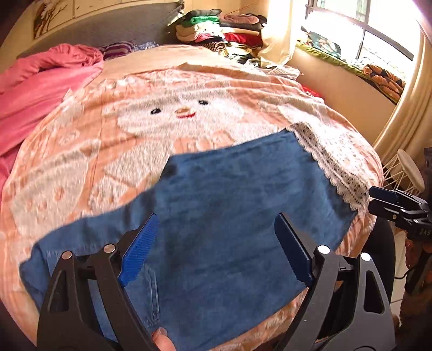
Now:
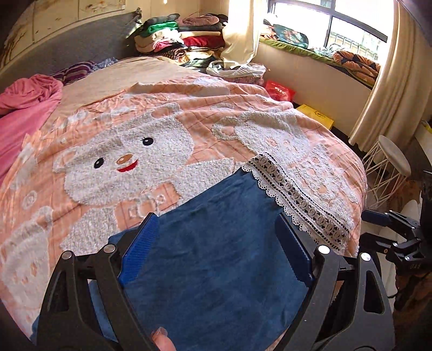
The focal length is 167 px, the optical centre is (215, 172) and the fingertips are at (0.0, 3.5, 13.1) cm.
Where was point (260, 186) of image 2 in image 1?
[300, 143]
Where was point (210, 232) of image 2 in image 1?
[264, 162]
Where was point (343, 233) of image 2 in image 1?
[364, 191]
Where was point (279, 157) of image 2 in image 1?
[314, 128]
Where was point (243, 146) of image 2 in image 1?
[285, 118]
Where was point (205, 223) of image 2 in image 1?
[259, 156]
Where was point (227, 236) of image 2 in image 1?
[277, 168]
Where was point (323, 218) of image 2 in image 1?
[348, 176]
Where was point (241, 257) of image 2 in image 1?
[286, 188]
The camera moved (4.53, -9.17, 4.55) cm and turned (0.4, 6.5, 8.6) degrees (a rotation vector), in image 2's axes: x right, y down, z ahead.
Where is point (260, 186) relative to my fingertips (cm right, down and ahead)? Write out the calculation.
Match in image 1: (300, 143)
Lens distortion: too large to triangulate
Depth by eye ≈ 24.3 cm
Right of the camera ≈ 6.7 cm
Down from the camera ≈ 2.0 cm
From the fingertips = (right, down, depth) − fingertips = (6.7, 2.0, 24.3) − (0.0, 3.5, 13.1) = (6.7, -1.5, 11.2) cm
Between the fingers? no
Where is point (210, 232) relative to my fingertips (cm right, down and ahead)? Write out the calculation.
Match in image 1: (264, 162)
Lens distortion: small
Without the rotation = (264, 162) rotated by (-0.4, -6.5, -8.6) degrees = (242, 158)
Disparity in y = 158 − 232 = -74 px
Pixels from centre = 158 − 172 = -14 px
Depth = (focal length × move down − pixels from centre × move ahead) / disparity = (167 × (-9.17) − (-14) × 4.55) / (-74) = (-1531.39 − (-63.7)) / (-74) = -1467.69 / (-74) = 19.8 cm
Right of the camera ≈ -0.6 cm
Down from the camera ≈ 7.4 cm
From the fingertips = (right, down, depth) − fingertips = (-0.6, 7.4, 19.8) − (0.0, 3.5, 13.1) = (-0.6, 3.9, 6.7) cm
Between the fingers? no
